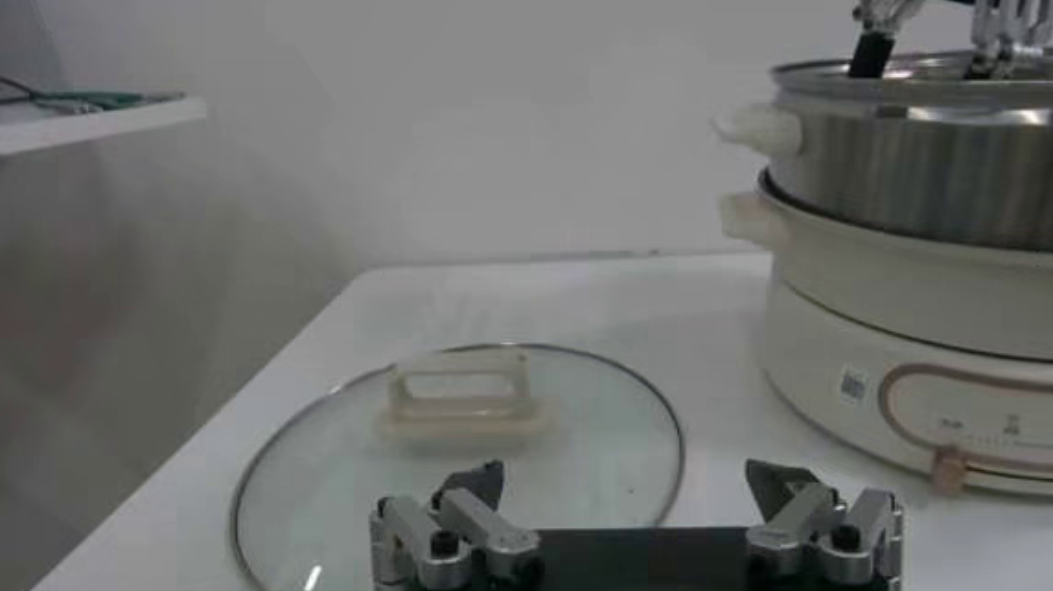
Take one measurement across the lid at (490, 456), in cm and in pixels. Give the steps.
Physical size: about 28.4 cm
Edge pixels: (234, 551), (659, 394)
Size in the image = sqrt((659 - 234)^2 + (551 - 394)^2) = 453 px
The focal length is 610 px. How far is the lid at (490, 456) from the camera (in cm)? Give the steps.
Distance = focal length * physical size / size in the image = 610 * 28.4 / 453 = 38.2 cm
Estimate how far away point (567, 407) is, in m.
0.44
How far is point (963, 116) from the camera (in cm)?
26.4
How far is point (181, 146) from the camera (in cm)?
69.3
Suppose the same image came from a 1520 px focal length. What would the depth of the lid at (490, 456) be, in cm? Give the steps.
Distance = focal length * physical size / size in the image = 1520 * 28.4 / 453 = 95.3 cm
